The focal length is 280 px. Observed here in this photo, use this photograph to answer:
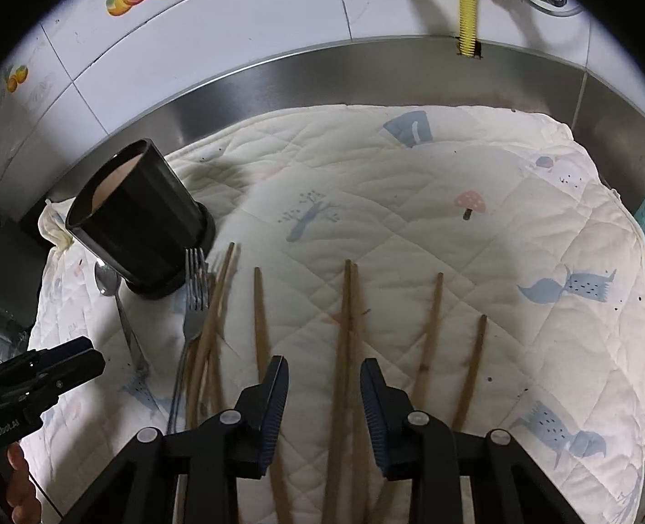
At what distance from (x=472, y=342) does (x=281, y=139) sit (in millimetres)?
259

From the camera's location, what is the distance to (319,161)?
27.7 cm

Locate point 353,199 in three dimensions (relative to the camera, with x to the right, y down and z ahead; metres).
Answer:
(0.027, -0.055, 0.238)

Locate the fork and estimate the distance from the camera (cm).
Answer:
(193, 304), 21.6 cm

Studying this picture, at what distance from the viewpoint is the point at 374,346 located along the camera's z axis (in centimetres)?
16.5

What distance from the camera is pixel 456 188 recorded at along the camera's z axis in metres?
0.22

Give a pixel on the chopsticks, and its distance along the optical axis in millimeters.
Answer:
[343, 343], 170 millimeters

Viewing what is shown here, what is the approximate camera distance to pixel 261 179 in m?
0.29

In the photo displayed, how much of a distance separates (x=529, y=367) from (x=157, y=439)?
193mm

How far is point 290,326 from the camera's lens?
0.19m

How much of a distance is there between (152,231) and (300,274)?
0.408ft

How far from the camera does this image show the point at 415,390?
0.468 ft

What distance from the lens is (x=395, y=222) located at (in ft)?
0.71

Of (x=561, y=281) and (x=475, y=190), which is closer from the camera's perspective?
(x=561, y=281)

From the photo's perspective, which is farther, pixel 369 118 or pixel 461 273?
pixel 369 118

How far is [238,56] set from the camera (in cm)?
23.4

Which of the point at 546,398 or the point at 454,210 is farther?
the point at 454,210

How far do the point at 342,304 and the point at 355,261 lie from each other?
1.38 inches

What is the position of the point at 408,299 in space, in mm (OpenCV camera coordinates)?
(57, 24, 179)
